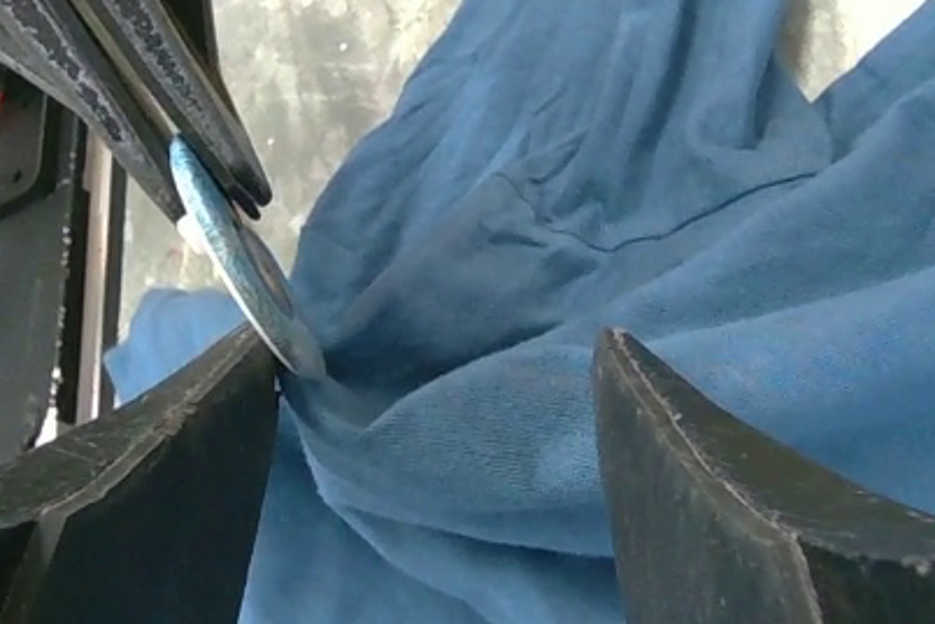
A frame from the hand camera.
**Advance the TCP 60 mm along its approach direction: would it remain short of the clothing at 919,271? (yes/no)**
No

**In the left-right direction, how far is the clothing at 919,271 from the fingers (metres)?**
0.092 right

